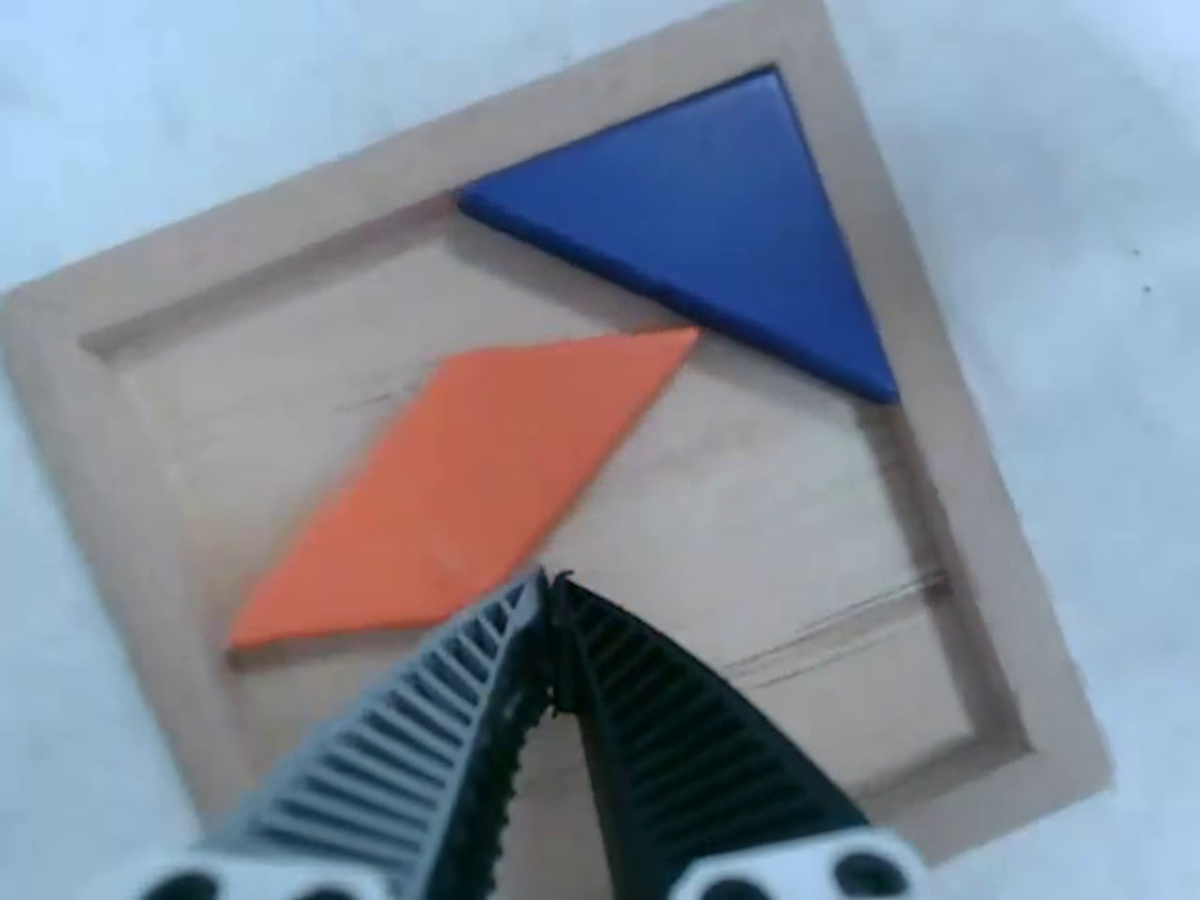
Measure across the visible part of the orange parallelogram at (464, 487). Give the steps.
Physical size ~ 2.7 cm
Edges: (391, 424), (535, 549)
Size in pixels = sqrt((535 - 391)**2 + (549 - 424)**2) = 191 px
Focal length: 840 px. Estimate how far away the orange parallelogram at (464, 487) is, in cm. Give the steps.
Distance = focal length * physical size / size in pixels = 840 * 2.7 / 191 = 11.9 cm
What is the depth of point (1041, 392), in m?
0.128
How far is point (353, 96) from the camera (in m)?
0.122
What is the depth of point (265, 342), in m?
0.119
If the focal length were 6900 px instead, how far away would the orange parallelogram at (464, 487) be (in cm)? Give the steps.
Distance = focal length * physical size / size in pixels = 6900 * 2.7 / 191 = 97.5 cm
